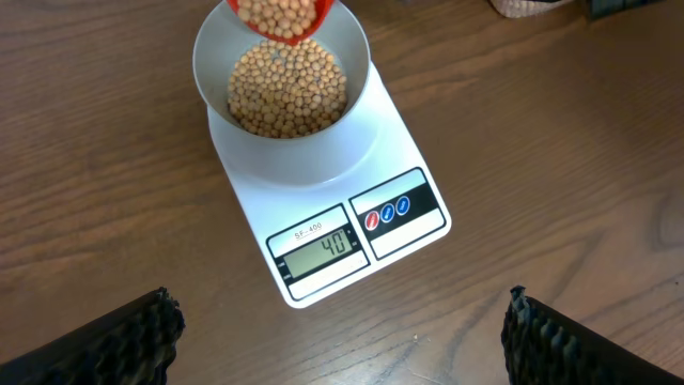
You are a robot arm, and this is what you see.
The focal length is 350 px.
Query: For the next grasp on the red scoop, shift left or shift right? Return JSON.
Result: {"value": "left"}
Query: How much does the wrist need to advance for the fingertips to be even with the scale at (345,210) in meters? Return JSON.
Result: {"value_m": 0.18}
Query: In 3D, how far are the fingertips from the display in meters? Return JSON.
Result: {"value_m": 0.18}
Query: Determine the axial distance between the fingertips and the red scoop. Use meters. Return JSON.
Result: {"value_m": 0.15}
